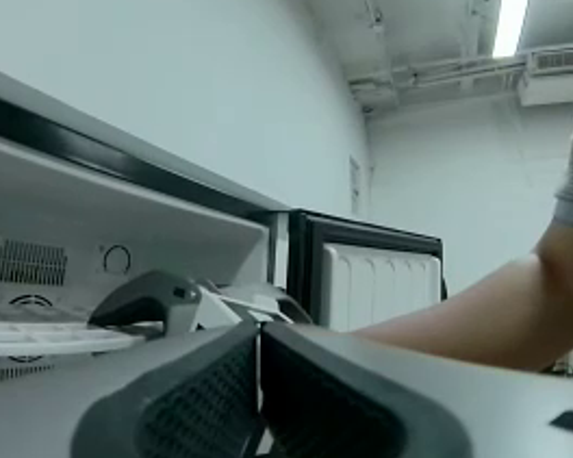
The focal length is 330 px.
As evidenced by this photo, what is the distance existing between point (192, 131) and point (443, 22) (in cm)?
259.6

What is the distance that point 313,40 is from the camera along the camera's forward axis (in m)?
2.182

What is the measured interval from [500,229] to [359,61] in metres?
2.191

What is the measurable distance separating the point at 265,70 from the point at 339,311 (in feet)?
4.634

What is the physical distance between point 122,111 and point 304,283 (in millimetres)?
707

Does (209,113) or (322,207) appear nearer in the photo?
(209,113)

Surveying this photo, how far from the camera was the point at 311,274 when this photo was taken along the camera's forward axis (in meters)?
0.394

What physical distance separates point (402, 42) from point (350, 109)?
81.6 centimetres

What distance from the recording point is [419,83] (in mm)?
2991

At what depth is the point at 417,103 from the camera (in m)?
3.512

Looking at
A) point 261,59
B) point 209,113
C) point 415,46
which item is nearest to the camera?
point 209,113

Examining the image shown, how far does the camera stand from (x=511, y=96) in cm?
312.7

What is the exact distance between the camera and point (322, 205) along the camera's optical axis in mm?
2218

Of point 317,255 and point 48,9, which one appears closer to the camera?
point 317,255

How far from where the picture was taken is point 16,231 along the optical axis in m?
0.310

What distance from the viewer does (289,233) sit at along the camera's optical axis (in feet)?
1.340

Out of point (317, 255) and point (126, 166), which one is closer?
point (126, 166)

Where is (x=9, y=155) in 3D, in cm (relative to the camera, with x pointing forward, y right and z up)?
(14.6, -15.7, 3.6)

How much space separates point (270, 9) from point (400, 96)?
2354mm

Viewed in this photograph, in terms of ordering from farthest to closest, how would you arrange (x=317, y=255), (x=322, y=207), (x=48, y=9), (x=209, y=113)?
(x=322, y=207), (x=209, y=113), (x=48, y=9), (x=317, y=255)

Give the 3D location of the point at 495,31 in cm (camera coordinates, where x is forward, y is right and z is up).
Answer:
(189.1, 154.5, 132.5)

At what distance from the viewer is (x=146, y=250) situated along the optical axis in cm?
46.6

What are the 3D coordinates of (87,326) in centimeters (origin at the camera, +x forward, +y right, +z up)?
(24.6, -16.0, -8.7)
